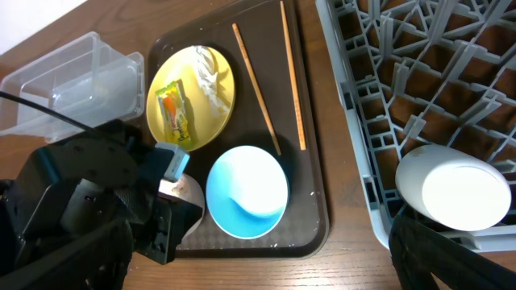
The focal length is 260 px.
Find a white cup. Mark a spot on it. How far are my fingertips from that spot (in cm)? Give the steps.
Where the fingertips would meet: pixel (255, 239), depth ≈ 9.5 cm
White cup: pixel (452, 186), depth ≈ 20.1 cm
Forward = object depth - fingertip depth = 20.1 - 9.5 = 10.6 cm
Right of the fingertips ≈ 15.3 cm
Down from the fingertips ≈ -0.2 cm
Straight-line distance = √(forward² + right² + down²) = √(10.6² + 15.3² + (-0.2)²) = 18.6 cm
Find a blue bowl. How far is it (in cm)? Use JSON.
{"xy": [246, 184], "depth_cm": 38.4}
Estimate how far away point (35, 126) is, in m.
0.518
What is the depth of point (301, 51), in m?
0.383
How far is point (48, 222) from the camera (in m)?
0.192
